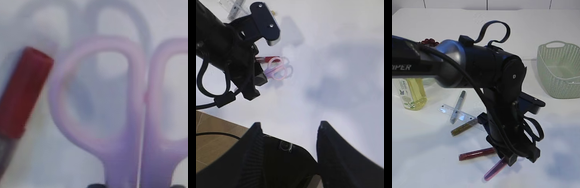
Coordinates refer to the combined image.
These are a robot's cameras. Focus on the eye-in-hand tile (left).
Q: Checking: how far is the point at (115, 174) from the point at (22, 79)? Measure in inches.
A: About 2.0 inches.
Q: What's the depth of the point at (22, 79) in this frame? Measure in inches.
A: About 5.3 inches.
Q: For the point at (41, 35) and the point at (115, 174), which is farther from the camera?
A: The point at (41, 35).
